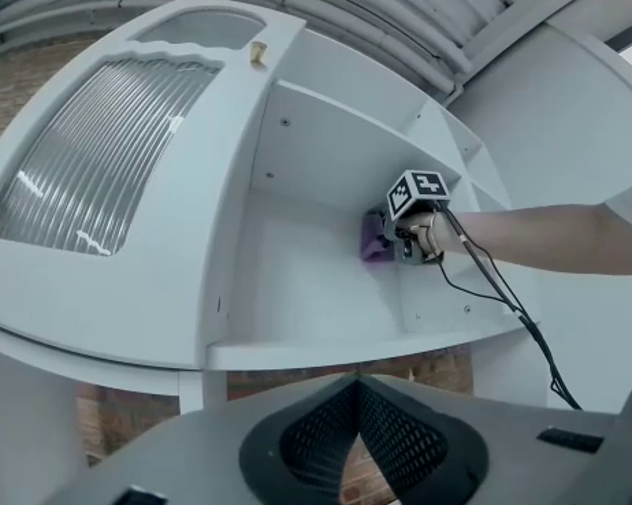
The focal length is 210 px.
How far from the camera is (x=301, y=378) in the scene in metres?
0.416

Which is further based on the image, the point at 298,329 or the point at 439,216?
the point at 298,329

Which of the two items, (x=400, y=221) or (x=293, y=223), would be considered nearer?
(x=400, y=221)

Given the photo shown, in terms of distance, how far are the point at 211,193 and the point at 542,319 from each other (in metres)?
0.719

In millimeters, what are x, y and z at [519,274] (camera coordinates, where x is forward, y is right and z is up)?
(405, 562, -53)

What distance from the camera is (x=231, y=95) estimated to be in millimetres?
186

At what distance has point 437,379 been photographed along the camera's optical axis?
52.8cm

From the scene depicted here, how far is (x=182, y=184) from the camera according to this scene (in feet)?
0.463

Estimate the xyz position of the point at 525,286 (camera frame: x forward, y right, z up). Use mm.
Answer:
(380, 566, -86)

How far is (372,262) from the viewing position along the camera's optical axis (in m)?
0.494

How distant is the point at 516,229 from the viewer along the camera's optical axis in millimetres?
186

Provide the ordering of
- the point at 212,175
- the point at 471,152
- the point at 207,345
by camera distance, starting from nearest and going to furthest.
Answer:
the point at 207,345 → the point at 212,175 → the point at 471,152

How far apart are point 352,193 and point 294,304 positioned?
26.9cm

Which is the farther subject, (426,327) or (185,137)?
(426,327)

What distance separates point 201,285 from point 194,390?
0.068 meters

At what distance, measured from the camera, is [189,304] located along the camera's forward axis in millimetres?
116

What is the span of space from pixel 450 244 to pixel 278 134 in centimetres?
32.6

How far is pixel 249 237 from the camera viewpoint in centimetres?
41.5

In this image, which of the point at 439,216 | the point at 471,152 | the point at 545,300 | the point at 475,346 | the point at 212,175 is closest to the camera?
the point at 212,175

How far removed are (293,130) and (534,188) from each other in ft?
3.267

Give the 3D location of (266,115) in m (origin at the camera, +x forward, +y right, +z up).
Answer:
(0.287, -0.081, 0.204)

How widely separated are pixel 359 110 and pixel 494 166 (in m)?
0.502

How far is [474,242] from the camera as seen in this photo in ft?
0.773
